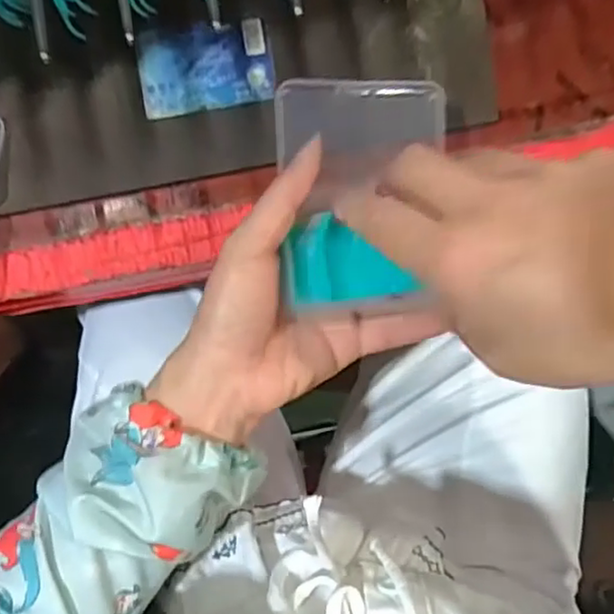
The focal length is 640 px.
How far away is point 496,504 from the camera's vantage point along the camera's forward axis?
46.6 centimetres

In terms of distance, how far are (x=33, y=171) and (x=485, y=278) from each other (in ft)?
0.86

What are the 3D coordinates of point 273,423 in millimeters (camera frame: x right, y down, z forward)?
(-30, 98, 524)

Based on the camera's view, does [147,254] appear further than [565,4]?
No

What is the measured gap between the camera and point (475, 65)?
41.5 cm

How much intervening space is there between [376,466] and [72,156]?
0.31 metres

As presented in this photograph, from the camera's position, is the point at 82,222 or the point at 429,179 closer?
the point at 429,179

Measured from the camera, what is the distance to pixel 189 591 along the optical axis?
1.112 feet

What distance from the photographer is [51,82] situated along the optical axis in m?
0.38

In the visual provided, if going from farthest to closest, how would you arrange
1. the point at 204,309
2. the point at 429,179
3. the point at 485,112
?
the point at 485,112, the point at 204,309, the point at 429,179

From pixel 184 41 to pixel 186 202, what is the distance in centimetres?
8.7

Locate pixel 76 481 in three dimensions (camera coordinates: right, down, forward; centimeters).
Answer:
(-11.2, 8.3, 28.6)

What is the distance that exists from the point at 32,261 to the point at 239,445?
165 millimetres

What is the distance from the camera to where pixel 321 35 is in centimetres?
40.7

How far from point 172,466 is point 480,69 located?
0.28 metres

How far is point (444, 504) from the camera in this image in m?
0.47

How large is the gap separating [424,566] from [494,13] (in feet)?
1.05

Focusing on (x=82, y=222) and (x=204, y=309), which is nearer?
(x=204, y=309)

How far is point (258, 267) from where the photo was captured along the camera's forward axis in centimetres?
30.6

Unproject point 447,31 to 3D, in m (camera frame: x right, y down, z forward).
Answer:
(0.072, -0.146, 0.415)

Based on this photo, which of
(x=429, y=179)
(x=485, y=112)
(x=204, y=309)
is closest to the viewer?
(x=429, y=179)

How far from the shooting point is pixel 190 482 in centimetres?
28.1

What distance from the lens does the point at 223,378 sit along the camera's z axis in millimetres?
307
